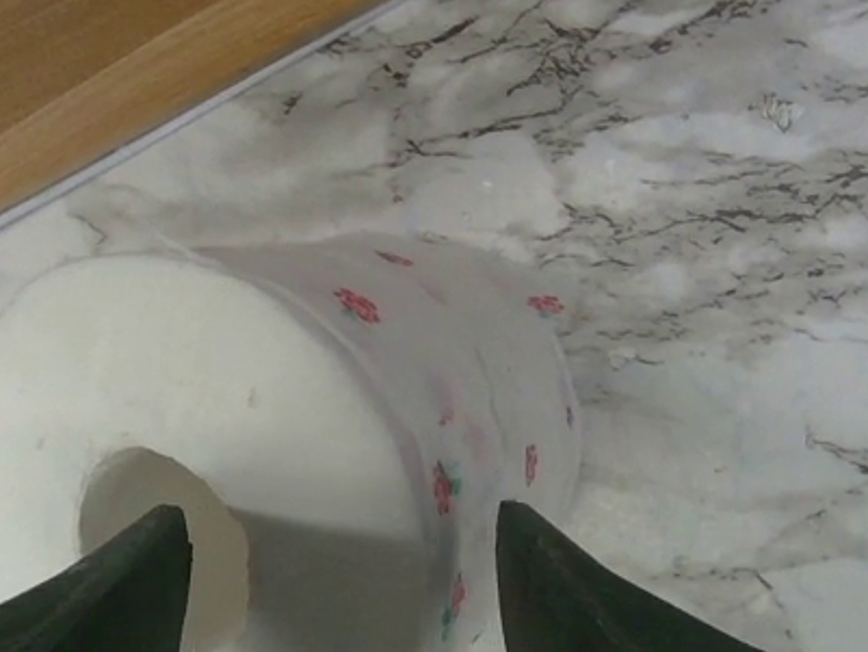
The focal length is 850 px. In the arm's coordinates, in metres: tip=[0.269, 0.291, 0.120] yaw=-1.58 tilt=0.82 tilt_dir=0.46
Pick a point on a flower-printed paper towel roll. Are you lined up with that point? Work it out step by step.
Flower-printed paper towel roll: at (340, 399)
Where the gripper would land if lowered straight down: (339, 526)
Offset right in the picture ~ 0.008 m
Offset up in the picture ~ 0.025 m
Picture right, in the arm's axes = (cos(yaw), sin(yaw)) = (cos(-1.58), sin(-1.58)) = (-0.009, -1.000)
Picture up, in the arm's axes = (-sin(yaw), cos(yaw)) = (1.000, -0.009)
Move = offset right * picture right + offset up * picture up = 0.008 * (-0.009, -1.000) + 0.025 * (1.000, -0.009) = (0.025, -0.008) m
Goal = tip + move = (0.269, 0.291) + (0.025, -0.008) = (0.294, 0.283) m
Length of the move = sqrt(0.025**2 + (-0.008)**2) = 0.026 m
Lined up (within 0.02 m)? 0.026 >= 0.02, so no
